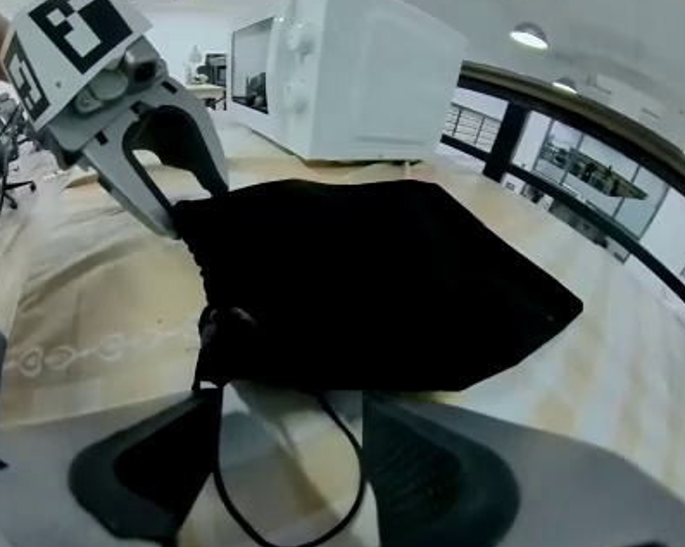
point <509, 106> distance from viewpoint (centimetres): 57
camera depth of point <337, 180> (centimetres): 34
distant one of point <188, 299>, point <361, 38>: point <361, 38>
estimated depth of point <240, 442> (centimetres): 9
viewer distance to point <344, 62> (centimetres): 27
